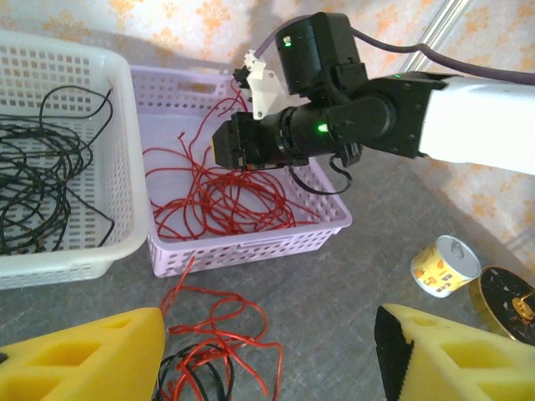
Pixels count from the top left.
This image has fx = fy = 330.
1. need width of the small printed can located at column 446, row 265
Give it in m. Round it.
About 0.10 meters across.
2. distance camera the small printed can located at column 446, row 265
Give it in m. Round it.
That's 0.47 meters.
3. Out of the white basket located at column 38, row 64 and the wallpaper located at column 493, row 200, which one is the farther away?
That would be the wallpaper.
